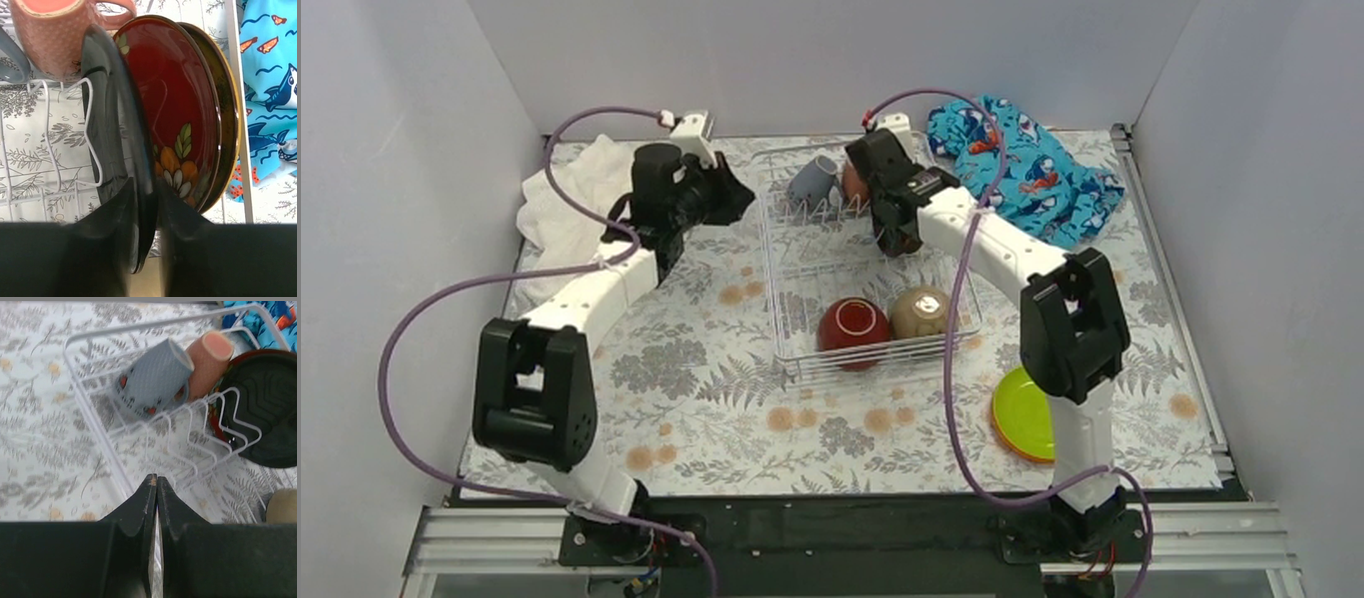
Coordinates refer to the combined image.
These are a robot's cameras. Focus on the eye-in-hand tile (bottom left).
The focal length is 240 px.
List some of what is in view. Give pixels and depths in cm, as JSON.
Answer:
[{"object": "grey mug", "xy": [152, 378], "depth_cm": 27.2}]

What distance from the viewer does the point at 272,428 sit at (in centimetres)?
32.0

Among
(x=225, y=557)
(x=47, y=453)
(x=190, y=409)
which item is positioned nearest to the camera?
(x=225, y=557)

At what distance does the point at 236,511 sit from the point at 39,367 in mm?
355

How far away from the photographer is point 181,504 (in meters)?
0.096

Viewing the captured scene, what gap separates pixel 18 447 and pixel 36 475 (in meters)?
0.041

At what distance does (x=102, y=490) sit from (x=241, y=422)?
0.210 meters

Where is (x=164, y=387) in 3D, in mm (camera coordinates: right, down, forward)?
(19, -71, 278)

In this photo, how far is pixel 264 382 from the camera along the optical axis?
0.321 metres

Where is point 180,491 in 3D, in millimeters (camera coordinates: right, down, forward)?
(46, 60, 349)

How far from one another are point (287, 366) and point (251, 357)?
0.158ft

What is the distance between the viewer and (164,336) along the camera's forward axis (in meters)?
0.422

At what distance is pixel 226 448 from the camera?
1.297 feet

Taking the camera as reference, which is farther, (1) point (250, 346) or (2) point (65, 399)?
(1) point (250, 346)

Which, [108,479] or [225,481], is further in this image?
[225,481]

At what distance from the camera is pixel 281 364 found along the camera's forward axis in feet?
1.025

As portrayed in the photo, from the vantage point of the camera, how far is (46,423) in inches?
12.35

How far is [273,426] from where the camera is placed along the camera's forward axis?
31.9 centimetres
